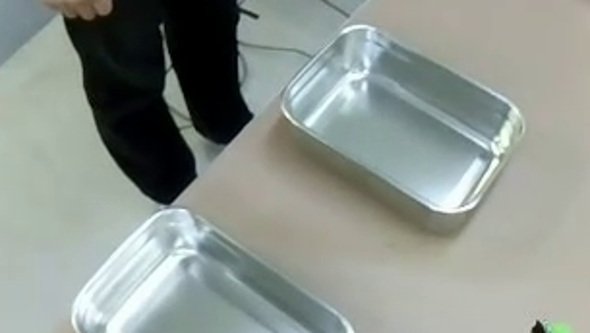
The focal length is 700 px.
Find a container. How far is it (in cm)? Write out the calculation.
Pixel: (411, 128)
Opposite edges: (311, 62), (492, 181)
Span in pixels = √((492 - 311)² + (181 - 62)²) = 217 px
Physical span ≈ 18.3 cm
Distance from the camera = focal length × physical span / span in pixels = 700 × 18.3 / 217 = 59.0 cm
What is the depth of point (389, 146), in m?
0.604
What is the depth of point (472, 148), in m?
0.600
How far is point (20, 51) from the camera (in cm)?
187.9
